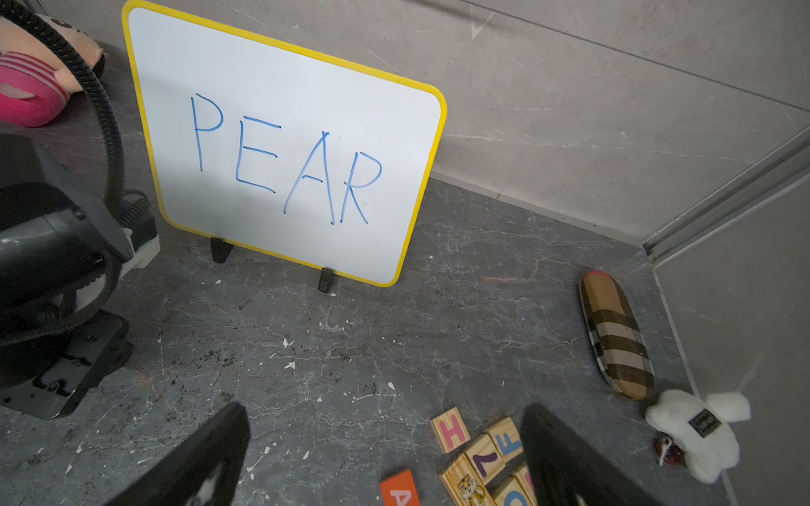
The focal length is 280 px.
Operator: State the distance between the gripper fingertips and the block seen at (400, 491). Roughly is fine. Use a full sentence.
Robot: The gap from the gripper tips to the block seen at (400, 491) is around 219 mm.
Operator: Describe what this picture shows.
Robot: A yellow-framed whiteboard with a word handwritten in blue stands on a dark grey floor, with letter blocks, soft toys and black robotic equipment around it.
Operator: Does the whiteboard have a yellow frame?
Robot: Yes, it does.
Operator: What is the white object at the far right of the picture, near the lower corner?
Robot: It is a white plush toy with a dark label on it.
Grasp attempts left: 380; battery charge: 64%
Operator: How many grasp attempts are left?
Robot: 380 attempts
